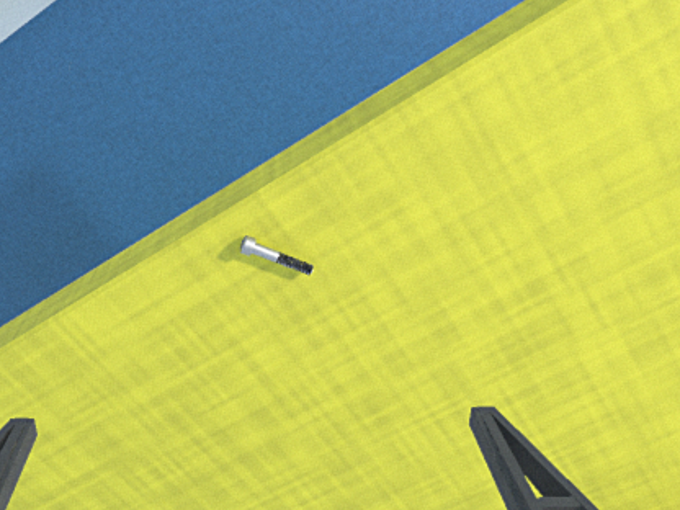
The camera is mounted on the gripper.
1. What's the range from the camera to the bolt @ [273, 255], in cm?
25.7
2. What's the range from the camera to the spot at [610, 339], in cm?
30.4
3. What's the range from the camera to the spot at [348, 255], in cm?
26.8
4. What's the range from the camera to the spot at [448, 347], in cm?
29.7
